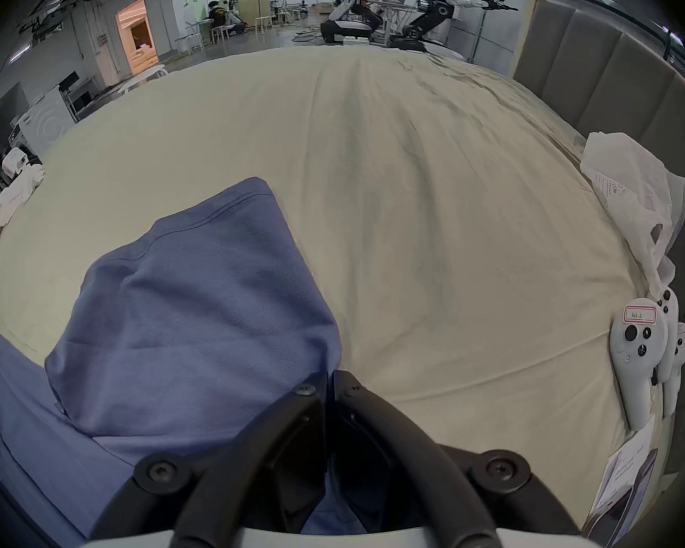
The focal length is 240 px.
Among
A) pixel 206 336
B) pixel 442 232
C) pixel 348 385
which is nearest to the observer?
pixel 348 385

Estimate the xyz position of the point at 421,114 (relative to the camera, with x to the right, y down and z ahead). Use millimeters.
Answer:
(87, -173, 212)

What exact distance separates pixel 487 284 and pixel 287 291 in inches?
4.54

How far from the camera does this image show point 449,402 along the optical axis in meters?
0.10

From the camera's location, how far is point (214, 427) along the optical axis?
9.0cm

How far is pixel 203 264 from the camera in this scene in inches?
4.93

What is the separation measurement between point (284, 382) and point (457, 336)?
0.294 ft

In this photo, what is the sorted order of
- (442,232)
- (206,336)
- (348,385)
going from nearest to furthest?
(348,385)
(206,336)
(442,232)

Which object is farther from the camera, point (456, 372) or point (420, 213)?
point (420, 213)

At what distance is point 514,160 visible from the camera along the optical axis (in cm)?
18.9

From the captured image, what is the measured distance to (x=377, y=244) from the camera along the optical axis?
0.13 metres

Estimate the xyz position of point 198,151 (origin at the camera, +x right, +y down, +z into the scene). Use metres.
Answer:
(-0.133, -0.114, 0.174)

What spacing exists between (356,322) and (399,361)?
29mm

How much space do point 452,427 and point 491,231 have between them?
4.96 inches

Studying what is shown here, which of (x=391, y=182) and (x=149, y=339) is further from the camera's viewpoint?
(x=391, y=182)

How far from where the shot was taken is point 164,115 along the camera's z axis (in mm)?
226

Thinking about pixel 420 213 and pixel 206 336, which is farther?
pixel 420 213

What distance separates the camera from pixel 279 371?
104 mm

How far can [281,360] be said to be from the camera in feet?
0.35

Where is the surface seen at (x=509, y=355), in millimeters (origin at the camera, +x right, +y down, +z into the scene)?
(94, 46, 108)

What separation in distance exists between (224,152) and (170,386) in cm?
18.3

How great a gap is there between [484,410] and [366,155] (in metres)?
0.19

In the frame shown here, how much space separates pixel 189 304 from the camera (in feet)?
0.38
